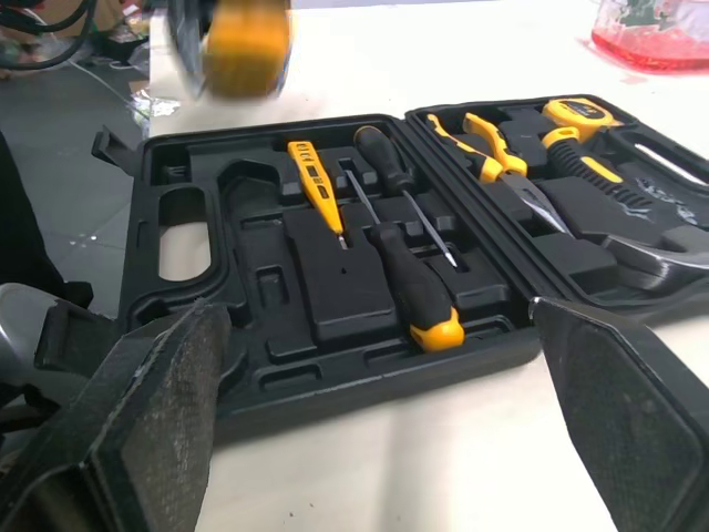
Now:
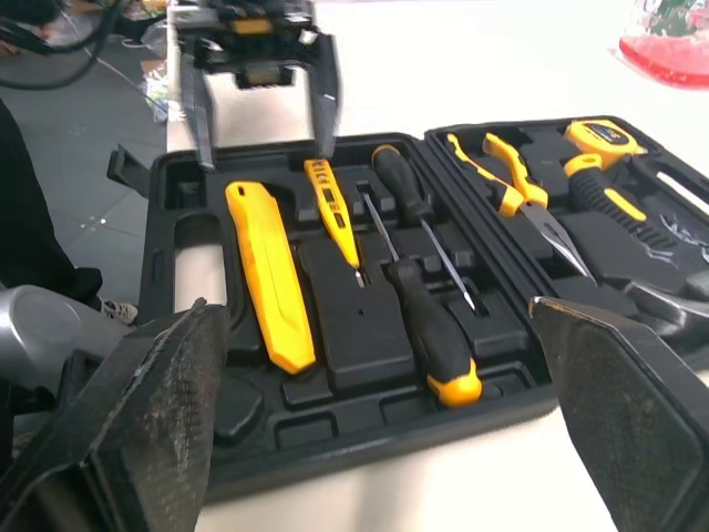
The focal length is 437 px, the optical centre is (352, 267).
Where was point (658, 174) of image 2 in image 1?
[635, 145]
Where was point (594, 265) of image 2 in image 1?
[573, 223]
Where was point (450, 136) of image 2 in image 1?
[430, 116]
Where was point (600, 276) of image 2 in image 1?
[579, 233]
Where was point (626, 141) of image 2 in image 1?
[602, 115]
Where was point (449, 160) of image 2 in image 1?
[429, 136]
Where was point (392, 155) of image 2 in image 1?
[374, 134]
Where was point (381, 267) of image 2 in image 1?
[363, 231]
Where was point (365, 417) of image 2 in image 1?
[350, 367]
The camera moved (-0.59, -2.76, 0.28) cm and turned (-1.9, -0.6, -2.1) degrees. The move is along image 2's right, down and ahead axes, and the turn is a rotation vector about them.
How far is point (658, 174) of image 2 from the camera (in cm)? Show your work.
Same point in image 1: (635, 145)
Lens distortion: too large to triangulate
Estimated depth ≈ 33.4 cm
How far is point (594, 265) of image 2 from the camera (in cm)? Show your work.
Same point in image 1: (573, 223)
Lens distortion: small
With the camera's turn undone = (573, 223) rotated by (1.9, 0.6, 2.1) degrees = (581, 216)
Disparity in y = 216 − 265 = -49 px
Pixels from centre = 216 − 267 = -51 px
Depth = (focal length × move down − pixels from centre × move ahead) / disparity = (437 × (-2.76) − (-51) × 0.28) / (-49) = (-1206.12 − (-14.28)) / (-49) = -1191.84 / (-49) = 24.3 cm
